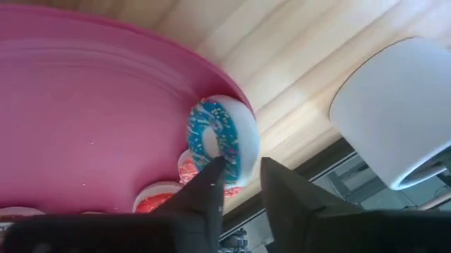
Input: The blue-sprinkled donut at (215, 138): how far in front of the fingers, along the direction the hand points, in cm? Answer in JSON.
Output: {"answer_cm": 0.6}
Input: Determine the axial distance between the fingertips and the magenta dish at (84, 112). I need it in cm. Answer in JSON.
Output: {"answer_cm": 0.8}
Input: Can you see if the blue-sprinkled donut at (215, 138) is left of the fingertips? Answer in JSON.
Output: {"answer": true}
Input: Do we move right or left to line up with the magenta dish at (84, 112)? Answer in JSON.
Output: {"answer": "left"}
